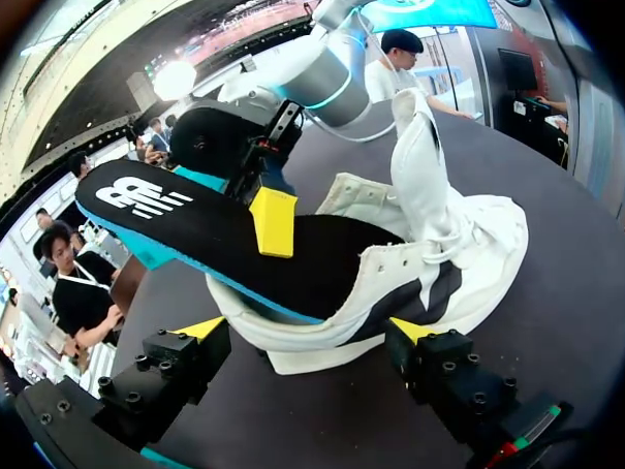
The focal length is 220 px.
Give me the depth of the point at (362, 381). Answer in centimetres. 14.7 cm
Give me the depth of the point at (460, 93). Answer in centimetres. 130.5 cm
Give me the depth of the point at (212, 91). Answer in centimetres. 432.4 cm
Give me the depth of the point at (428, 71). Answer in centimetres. 152.5 cm
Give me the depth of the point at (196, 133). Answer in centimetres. 15.4 cm
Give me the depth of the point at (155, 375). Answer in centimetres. 4.5 cm
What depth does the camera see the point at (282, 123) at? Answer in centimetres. 15.6 cm
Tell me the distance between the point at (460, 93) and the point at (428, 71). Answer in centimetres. 47.3 cm
